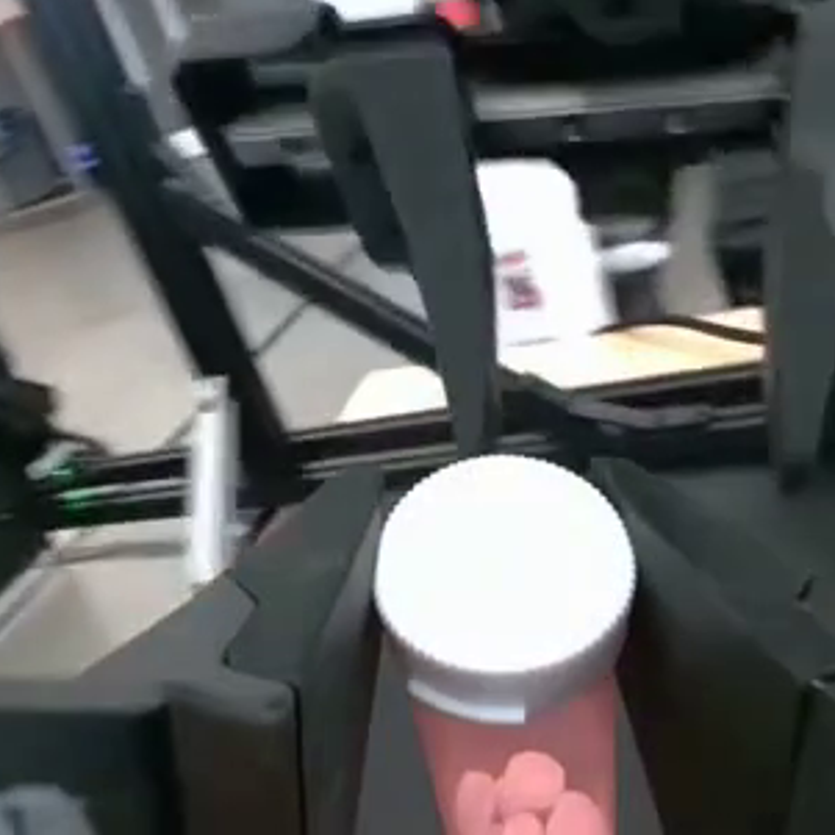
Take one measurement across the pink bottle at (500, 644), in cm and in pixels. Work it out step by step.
Physical span ≈ 2.1 cm
Endpoints: (392, 644), (620, 644)
Apparent span = 620 − 392 = 228 px
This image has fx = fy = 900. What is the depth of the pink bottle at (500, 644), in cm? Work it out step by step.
Depth = focal length × physical span / apparent span = 900 × 2.1 / 228 = 8.3 cm
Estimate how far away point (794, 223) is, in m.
0.148
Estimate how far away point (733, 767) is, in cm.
6.9
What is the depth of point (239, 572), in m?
0.073
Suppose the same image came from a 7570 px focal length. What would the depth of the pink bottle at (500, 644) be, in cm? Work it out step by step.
Depth = focal length × physical span / apparent span = 7570 × 2.1 / 228 = 69.7 cm
